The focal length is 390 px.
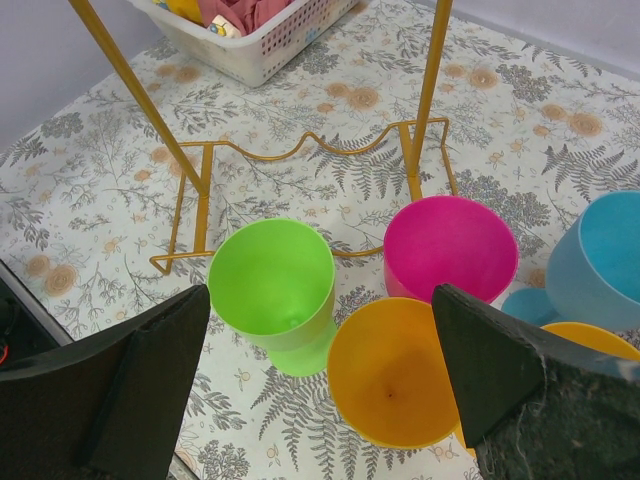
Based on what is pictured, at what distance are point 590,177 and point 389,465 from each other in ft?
1.30

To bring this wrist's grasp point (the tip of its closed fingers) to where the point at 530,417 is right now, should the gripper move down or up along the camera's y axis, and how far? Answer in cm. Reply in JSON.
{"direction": "down", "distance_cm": 1.7}

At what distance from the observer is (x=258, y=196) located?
48.7 cm

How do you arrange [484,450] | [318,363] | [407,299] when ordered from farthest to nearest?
[318,363] → [407,299] → [484,450]

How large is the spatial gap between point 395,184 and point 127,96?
0.43 meters

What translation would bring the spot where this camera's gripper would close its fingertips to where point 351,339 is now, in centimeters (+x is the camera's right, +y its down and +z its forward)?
(1.8, 4.2, 9.9)

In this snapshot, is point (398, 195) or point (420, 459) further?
point (398, 195)

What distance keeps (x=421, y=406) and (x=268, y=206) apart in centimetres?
29.6

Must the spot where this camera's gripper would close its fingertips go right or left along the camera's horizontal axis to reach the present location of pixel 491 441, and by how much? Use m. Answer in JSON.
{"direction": "right", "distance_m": 0.044}

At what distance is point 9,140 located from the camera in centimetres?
59.5

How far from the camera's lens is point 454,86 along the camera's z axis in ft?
1.80

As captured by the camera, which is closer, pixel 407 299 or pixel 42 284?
pixel 407 299

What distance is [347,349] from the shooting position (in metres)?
0.25

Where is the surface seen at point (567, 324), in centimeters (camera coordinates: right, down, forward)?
(14.0, 4.6, 22.3)

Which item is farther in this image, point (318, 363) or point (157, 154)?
point (157, 154)

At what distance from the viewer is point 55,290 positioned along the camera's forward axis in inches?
17.61

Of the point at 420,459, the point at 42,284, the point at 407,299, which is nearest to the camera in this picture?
the point at 407,299

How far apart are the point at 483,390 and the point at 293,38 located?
1.840ft

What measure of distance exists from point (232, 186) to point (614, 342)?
0.41 m

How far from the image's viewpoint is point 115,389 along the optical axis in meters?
0.08

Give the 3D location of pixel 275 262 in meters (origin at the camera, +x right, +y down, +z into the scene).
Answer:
(-0.038, 0.014, 0.308)

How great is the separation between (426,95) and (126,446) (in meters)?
0.32

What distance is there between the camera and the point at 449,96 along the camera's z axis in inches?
21.31

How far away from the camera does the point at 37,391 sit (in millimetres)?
61

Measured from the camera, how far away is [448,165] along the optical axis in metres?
0.48

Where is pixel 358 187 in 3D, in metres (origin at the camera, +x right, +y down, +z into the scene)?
(0.043, -0.070, 0.480)

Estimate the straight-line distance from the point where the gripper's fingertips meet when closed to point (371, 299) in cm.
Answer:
27.1
